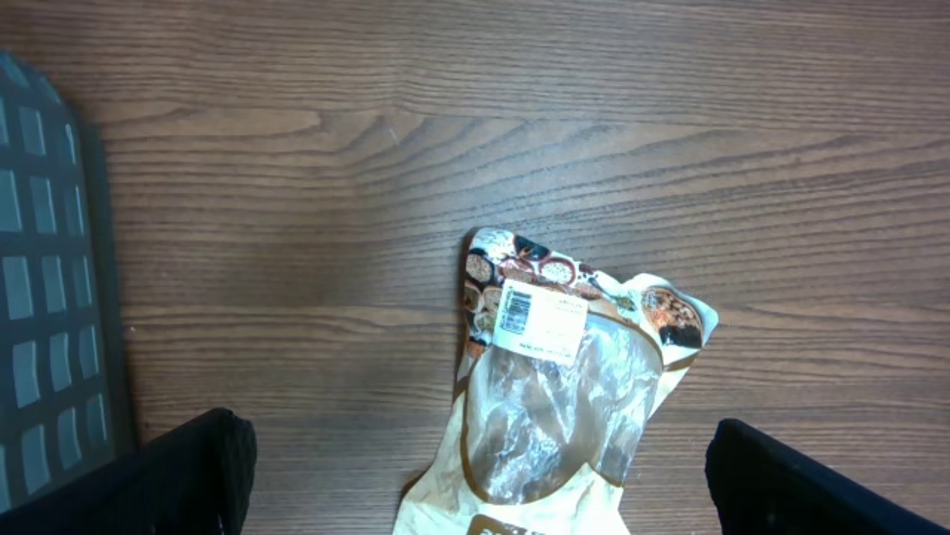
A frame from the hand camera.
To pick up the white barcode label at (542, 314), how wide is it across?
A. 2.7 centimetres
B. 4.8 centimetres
B.

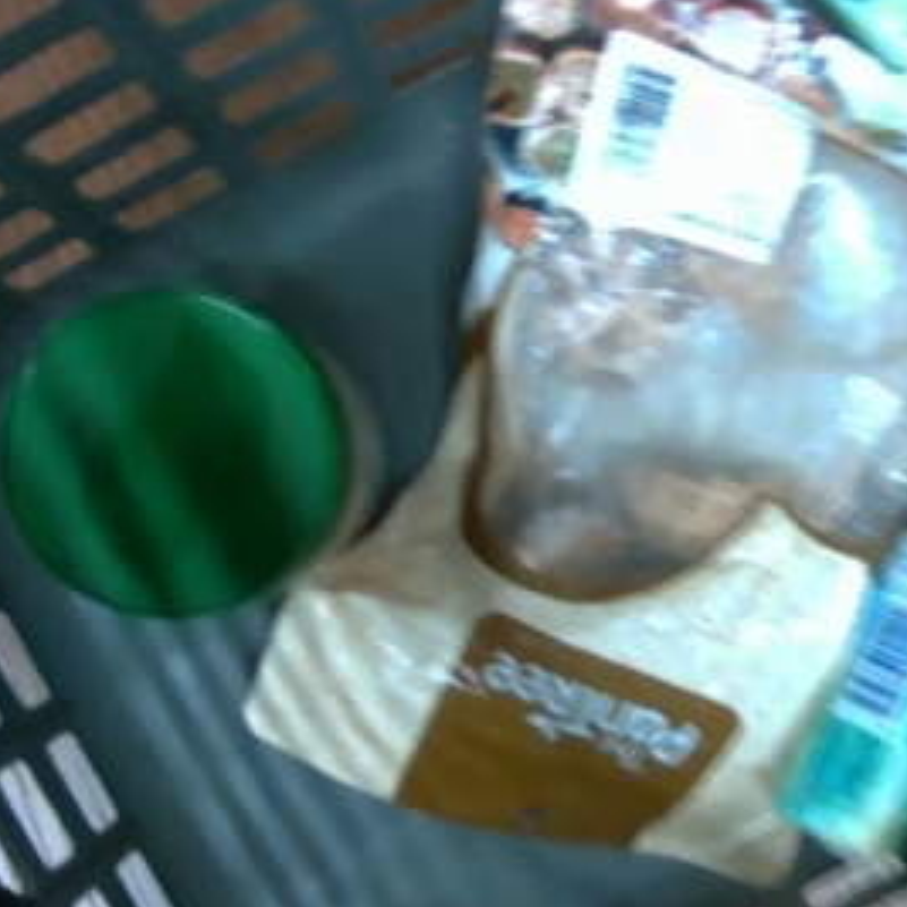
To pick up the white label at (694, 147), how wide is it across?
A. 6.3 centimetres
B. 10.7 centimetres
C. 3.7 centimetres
C.

